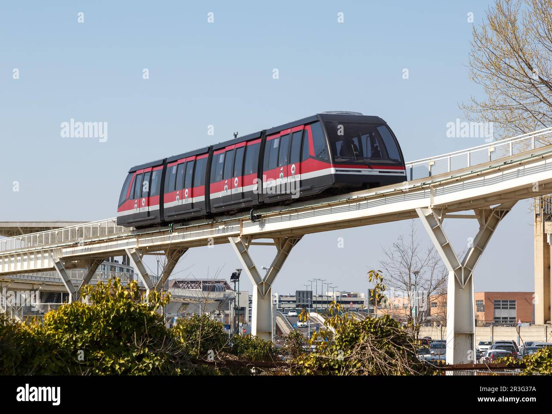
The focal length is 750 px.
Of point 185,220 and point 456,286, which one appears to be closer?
point 456,286

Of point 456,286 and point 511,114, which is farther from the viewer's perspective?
point 511,114

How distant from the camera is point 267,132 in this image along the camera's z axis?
2725 centimetres

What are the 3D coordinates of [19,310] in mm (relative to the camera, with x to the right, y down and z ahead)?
(-21395, 8655, 62288)

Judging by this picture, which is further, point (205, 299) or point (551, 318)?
point (551, 318)

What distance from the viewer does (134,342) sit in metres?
10.5

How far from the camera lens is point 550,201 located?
3111 cm

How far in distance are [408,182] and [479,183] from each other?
106 inches

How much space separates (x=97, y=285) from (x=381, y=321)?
4419mm

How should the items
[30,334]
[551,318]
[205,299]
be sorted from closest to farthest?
1. [30,334]
2. [205,299]
3. [551,318]

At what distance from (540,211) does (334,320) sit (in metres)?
22.4

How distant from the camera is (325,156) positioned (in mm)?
23875

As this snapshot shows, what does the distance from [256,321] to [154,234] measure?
29.7ft

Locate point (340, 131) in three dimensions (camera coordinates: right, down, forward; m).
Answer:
(2.09, -2.47, 24.34)

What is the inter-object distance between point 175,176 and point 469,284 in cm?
1639

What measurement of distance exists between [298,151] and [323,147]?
1342 mm

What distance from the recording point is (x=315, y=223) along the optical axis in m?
25.9

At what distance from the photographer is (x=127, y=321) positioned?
10758 millimetres

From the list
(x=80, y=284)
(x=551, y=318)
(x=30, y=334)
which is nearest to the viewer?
(x=30, y=334)

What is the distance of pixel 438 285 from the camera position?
37966mm

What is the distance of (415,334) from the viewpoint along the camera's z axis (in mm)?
12327

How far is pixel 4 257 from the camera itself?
2119 inches

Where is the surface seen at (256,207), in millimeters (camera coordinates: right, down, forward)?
(-731, 8, 28641)
